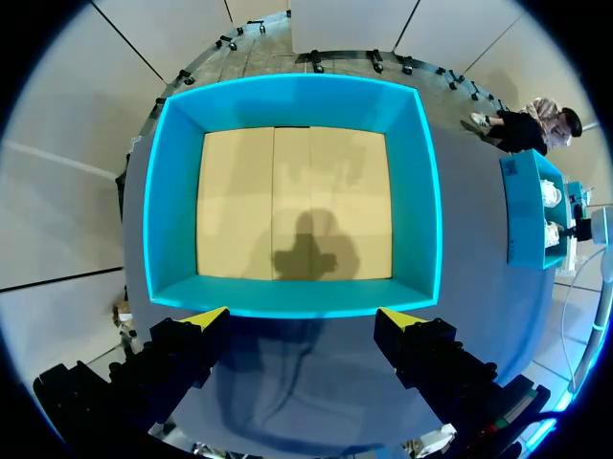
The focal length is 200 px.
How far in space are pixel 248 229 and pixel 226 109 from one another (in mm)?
211

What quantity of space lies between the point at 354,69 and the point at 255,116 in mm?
1437

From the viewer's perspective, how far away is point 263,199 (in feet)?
1.111

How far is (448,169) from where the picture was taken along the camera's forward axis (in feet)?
1.135

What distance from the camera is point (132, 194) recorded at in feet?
1.123

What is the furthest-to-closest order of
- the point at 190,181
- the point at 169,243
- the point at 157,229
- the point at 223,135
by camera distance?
the point at 223,135, the point at 190,181, the point at 169,243, the point at 157,229

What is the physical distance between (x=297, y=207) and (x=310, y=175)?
6.0cm

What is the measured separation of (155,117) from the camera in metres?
1.116

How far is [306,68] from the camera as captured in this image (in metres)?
1.152

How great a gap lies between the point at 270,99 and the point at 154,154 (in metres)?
0.186

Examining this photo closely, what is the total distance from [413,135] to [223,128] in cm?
33.0

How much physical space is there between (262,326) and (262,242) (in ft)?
0.516

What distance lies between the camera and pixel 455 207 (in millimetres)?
346

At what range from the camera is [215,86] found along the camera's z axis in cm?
20.3

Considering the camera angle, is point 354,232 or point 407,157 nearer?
point 407,157

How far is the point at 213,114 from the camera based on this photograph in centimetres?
27.3

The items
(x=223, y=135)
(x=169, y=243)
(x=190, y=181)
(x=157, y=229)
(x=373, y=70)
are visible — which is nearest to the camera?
(x=157, y=229)

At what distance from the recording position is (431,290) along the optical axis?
211 millimetres

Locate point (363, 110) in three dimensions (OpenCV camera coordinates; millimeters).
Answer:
(95, -199, 272)

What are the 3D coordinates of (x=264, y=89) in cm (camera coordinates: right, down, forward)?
(-5.6, -20.2, 22.6)

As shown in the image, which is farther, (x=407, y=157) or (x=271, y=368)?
(x=271, y=368)

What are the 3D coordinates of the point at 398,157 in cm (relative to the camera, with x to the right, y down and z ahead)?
(15.7, -12.8, 29.5)
